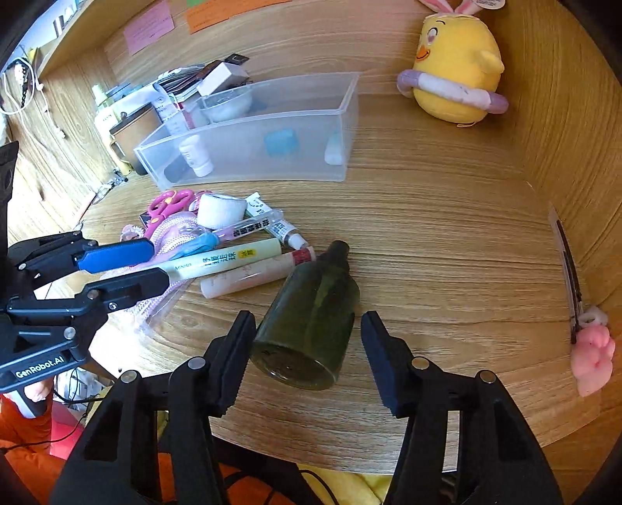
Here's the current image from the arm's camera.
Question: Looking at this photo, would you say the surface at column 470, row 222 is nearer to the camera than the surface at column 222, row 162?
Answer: Yes

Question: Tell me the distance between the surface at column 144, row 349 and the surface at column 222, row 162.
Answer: About 7.6 inches

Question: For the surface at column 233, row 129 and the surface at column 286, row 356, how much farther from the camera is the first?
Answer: About 3.6 inches

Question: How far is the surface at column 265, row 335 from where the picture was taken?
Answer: About 3.9 inches

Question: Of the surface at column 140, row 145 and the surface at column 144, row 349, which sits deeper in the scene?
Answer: The surface at column 140, row 145

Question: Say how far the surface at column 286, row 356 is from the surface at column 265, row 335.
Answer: About 0.5 inches

